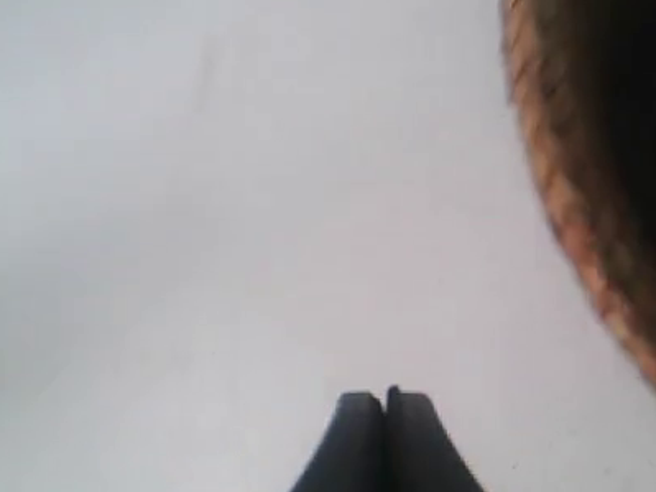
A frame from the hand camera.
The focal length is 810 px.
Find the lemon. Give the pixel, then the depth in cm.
Not in view.
